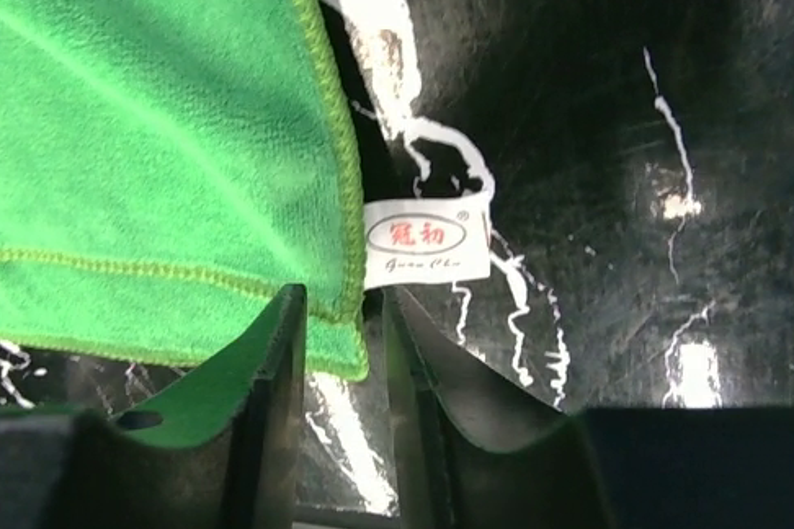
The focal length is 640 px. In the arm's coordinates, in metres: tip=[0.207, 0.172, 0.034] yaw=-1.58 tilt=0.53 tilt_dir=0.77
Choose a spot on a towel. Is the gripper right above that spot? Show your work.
Towel: at (89, 139)
Where the gripper would land: (371, 263)
Offset right in the picture ≈ -0.079 m
Offset up in the picture ≈ 0.025 m
Picture right, in the arm's axes = (cos(yaw), sin(yaw)) = (cos(-1.58), sin(-1.58)) = (-0.009, -1.000)
Picture up, in the arm's axes = (-sin(yaw), cos(yaw)) = (1.000, -0.009)
Move = offset right · picture right + offset up · picture up = -0.079 · (-0.009, -1.000) + 0.025 · (1.000, -0.009) = (0.026, 0.079) m
Goal = tip + move = (0.207, 0.172) + (0.026, 0.079) = (0.233, 0.251) m
Distance to move = √(0.026² + 0.079²) = 0.083 m
Lined up (within 0.02 m)? 0.083 ≥ 0.02, so no
